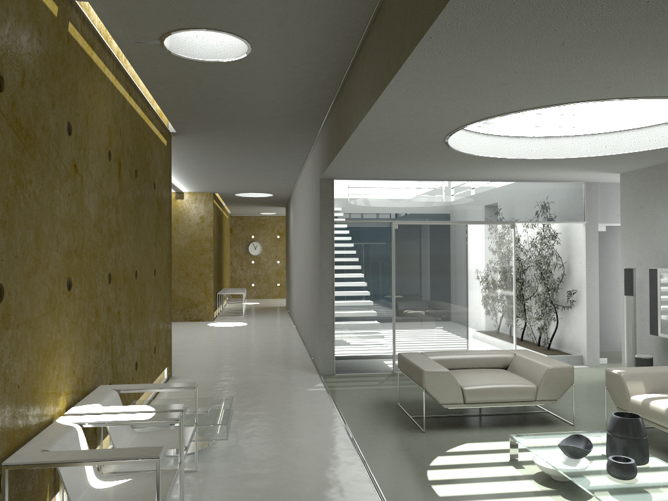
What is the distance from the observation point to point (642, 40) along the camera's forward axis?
2931 mm

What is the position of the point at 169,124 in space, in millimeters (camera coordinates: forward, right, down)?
(7730, -2201, -1678)

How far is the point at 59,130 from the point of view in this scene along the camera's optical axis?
3536 millimetres

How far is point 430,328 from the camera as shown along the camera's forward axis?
26.6 ft

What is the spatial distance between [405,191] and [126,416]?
5.50m

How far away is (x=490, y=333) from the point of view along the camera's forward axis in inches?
323

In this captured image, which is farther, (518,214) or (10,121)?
(518,214)

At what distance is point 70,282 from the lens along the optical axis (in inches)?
148

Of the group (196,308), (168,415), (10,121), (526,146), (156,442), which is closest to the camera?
(10,121)

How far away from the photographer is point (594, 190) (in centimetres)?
848

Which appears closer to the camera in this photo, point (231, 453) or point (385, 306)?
point (231, 453)

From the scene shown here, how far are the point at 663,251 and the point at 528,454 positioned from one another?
11.6 ft

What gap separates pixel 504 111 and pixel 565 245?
209 inches

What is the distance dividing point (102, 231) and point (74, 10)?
1.58m

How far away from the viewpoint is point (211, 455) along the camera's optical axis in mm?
4734

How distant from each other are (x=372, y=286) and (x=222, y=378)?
2375 millimetres

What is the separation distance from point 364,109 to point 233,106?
242 centimetres

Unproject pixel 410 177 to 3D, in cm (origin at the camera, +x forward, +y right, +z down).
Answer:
(787, 104, -100)

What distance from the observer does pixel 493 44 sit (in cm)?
297

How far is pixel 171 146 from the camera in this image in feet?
28.6

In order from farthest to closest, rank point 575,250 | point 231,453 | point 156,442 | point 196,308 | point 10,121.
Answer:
point 196,308 → point 575,250 → point 231,453 → point 156,442 → point 10,121

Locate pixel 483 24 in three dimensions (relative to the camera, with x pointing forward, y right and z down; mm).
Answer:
(2715, 700, -1061)
